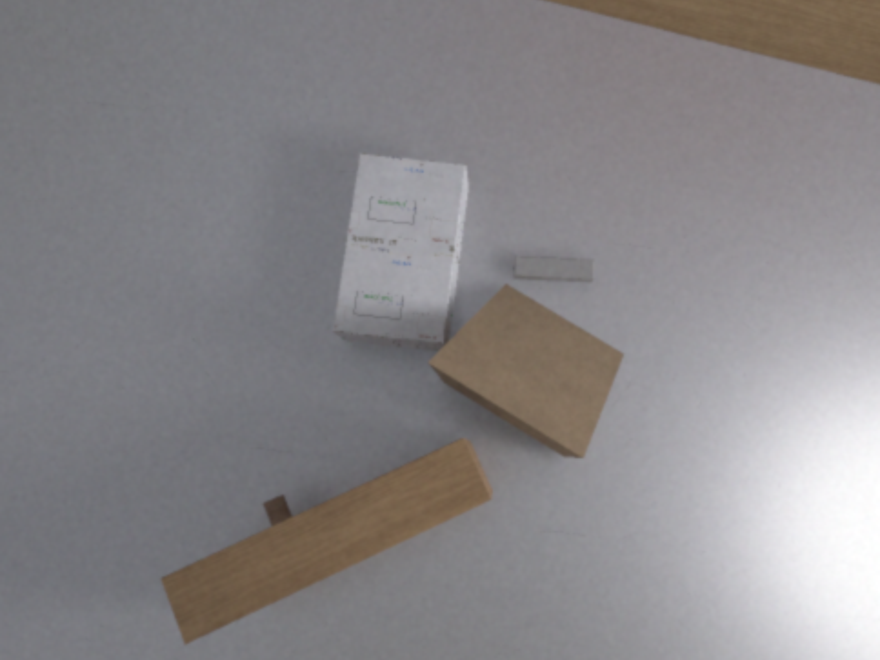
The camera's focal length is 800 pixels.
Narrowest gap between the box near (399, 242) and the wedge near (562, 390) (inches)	0.4
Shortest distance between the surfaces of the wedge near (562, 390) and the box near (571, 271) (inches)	0.2
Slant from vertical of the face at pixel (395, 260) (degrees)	90
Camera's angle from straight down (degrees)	10
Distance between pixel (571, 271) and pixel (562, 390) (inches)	4.7
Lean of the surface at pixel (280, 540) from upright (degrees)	90
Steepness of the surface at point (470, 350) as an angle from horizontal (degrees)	57
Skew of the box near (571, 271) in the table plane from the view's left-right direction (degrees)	3
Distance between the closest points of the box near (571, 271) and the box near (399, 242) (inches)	1.7
